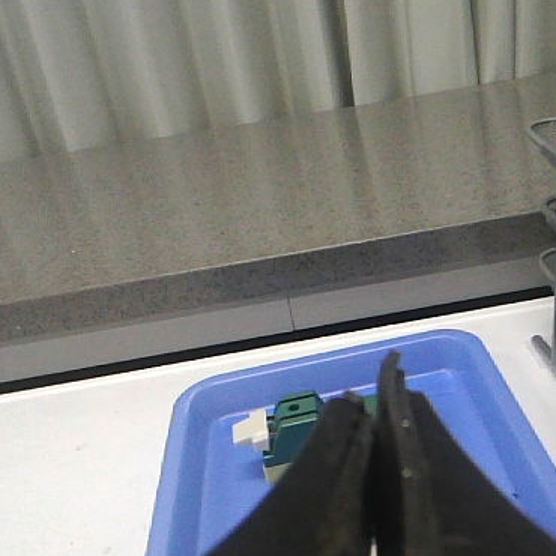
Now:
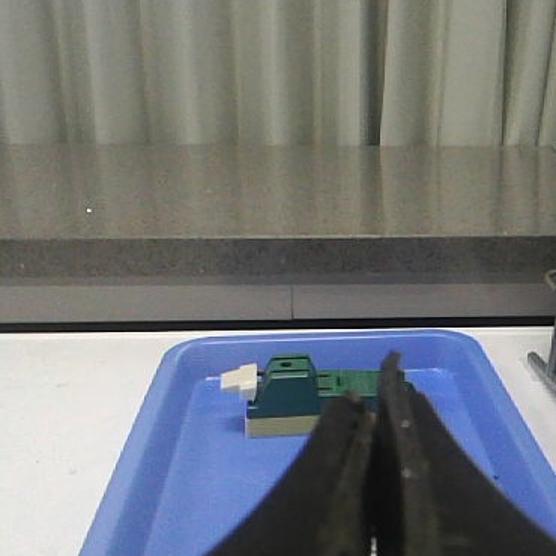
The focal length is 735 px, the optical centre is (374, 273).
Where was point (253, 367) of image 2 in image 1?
[262, 413]
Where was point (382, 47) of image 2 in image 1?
[341, 3]
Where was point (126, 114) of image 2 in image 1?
[93, 117]
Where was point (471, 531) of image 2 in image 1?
on the gripper
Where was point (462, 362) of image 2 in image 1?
[465, 361]
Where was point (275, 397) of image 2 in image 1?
[288, 445]
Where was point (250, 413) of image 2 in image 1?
[267, 462]
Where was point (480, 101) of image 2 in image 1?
[450, 43]
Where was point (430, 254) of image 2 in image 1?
[421, 248]
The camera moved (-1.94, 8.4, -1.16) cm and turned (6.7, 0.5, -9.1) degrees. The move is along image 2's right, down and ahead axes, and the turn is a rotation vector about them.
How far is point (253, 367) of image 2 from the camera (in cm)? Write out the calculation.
Same point in image 1: (262, 413)
Lens distortion: small
Without the rotation = (262, 413) rotated by (-6.7, -0.5, 9.1) degrees = (224, 484)
Shift in y = 484 − 367 = 117 px
Pixels from centre = 484 − 273 = 211 px
Depth = (focal length × move down − pixels from centre × move ahead) / shift = (735 × 8.4 − 211 × (-1.16)) / 117 = (6174 − (-244.76)) / 117 = 6418.76 / 117 = 54.9 cm
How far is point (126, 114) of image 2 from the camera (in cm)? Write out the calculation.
Same point in image 1: (93, 117)
Lens distortion: small
Without the rotation = (93, 117) rotated by (-6.7, -0.5, 9.1) degrees = (113, 162)
Shift in y = 162 − 114 = 48 px
Pixels from centre = 162 − 273 = -111 px
Depth = (focal length × move down − pixels from centre × move ahead) / shift = (735 × 8.4 − (-111) × (-1.16)) / 48 = (6174 − 128.76) / 48 = 6045.24 / 48 = 125.9 cm
